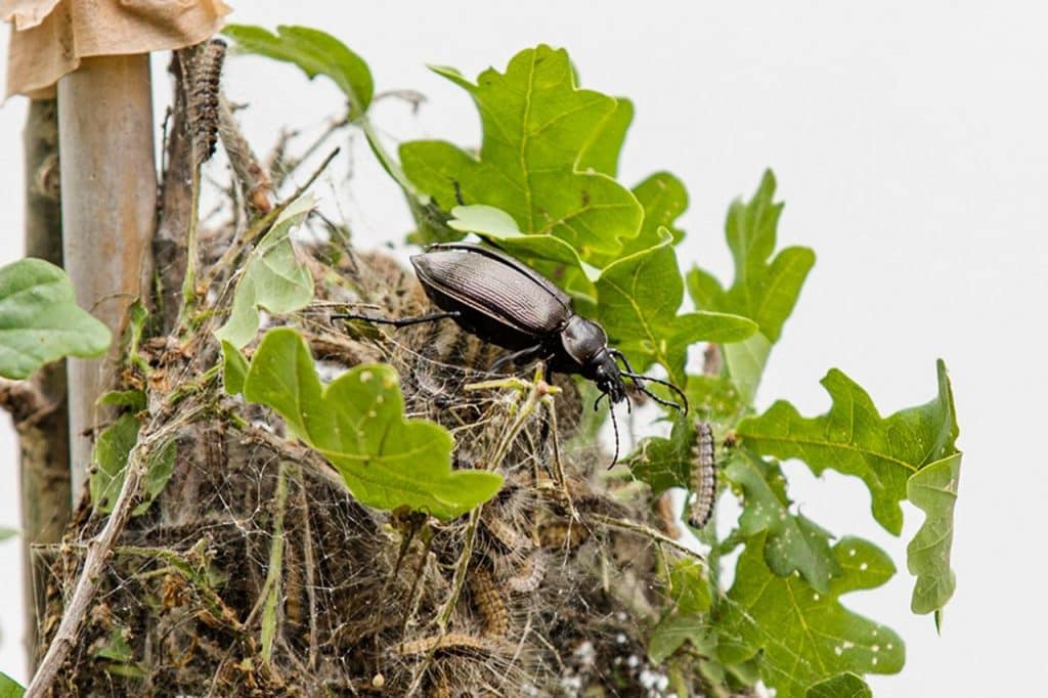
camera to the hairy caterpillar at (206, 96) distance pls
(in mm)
287 millimetres
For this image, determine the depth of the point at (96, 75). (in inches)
11.4 inches
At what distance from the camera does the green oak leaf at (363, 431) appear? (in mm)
234 millimetres
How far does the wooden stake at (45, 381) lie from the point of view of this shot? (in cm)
30.7 centimetres
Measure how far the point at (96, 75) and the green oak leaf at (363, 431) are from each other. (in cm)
8.9 centimetres
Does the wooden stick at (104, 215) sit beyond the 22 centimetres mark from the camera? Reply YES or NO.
YES
